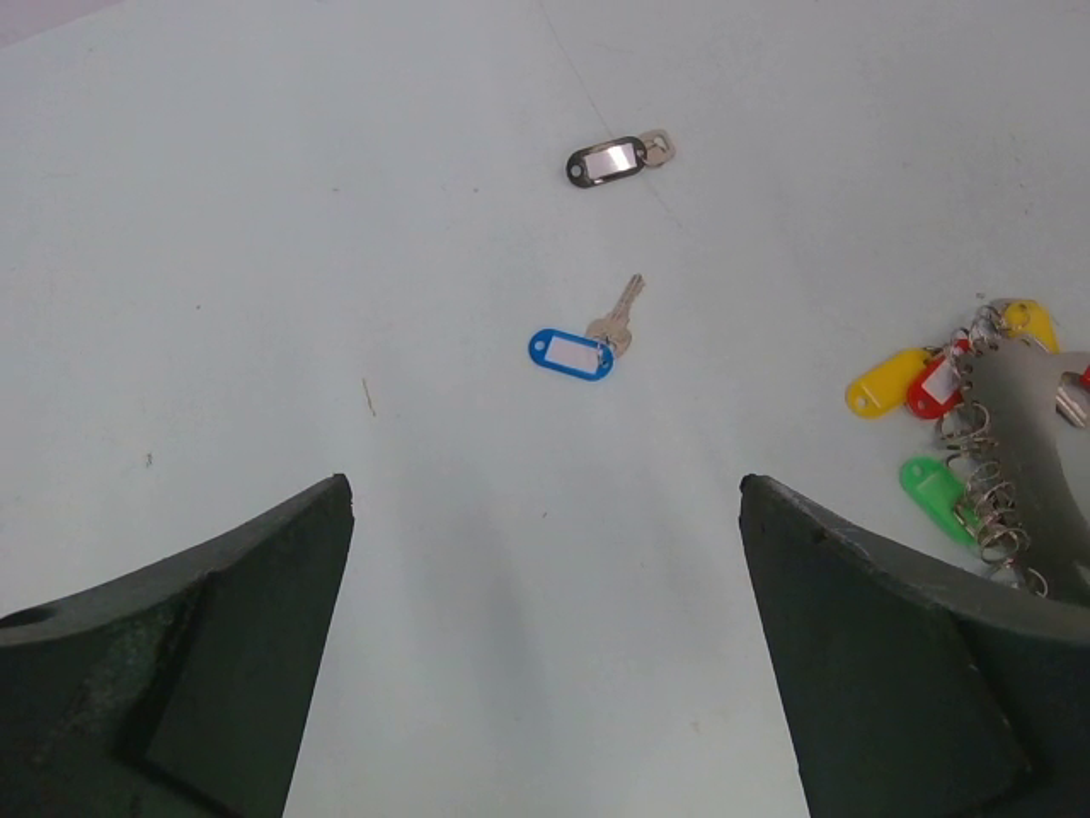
Query: Left or right: which way does the blue-tagged key travel to reach the yellow tag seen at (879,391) in this shot?
[A] left [B] right
Result: B
Query: Is the width of the yellow tag small enough for fingers that open to 50 mm?
[A] No [B] Yes
Result: B
